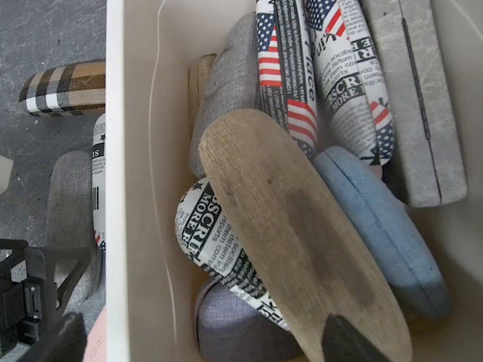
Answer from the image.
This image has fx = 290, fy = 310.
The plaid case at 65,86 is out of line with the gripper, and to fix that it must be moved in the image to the right.
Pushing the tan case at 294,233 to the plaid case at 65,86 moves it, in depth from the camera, farther
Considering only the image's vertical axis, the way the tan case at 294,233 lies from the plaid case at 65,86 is down.
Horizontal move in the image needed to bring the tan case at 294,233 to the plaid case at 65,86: left.
